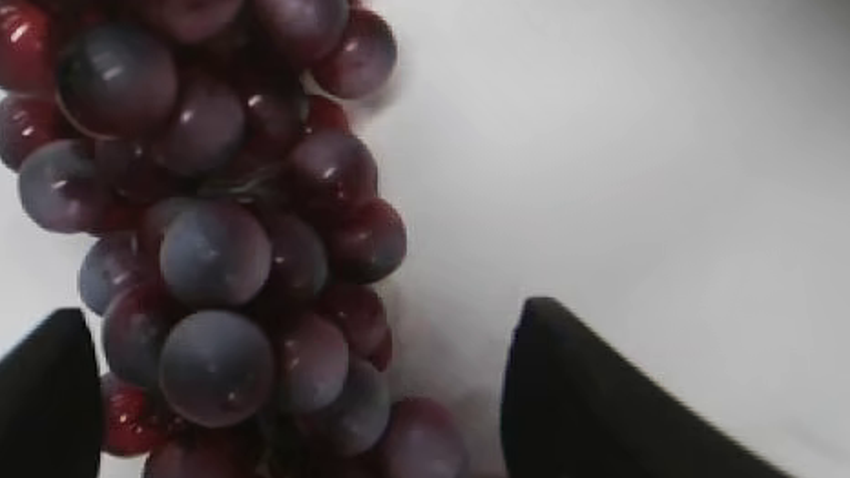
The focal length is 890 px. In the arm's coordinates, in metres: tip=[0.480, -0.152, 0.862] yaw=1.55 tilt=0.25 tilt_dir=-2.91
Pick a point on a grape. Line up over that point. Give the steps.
Grape: at (117, 72)
Where the gripper would land: (311, 360)
Offset right in the picture ≈ -0.024 m
Offset up in the picture ≈ 0.042 m
Picture right, in the arm's axes = (cos(yaw), sin(yaw)) = (cos(1.55), sin(1.55)) = (0.021, 1.000)
Picture up, in the arm's axes = (-sin(yaw), cos(yaw)) = (-1.000, 0.021)
Move = offset right × picture right + offset up × picture up = -0.024 × (0.021, 1.000) + 0.042 × (-1.000, 0.021) = (-0.043, -0.023) m
Goal = tip + move = (0.480, -0.152) + (-0.043, -0.023) = (0.437, -0.175) m
Length of the move = √((-0.043)² + (-0.023)²) = 0.049 m
Already lined up (within 0.02 m)? 0.049 ≥ 0.02, so no
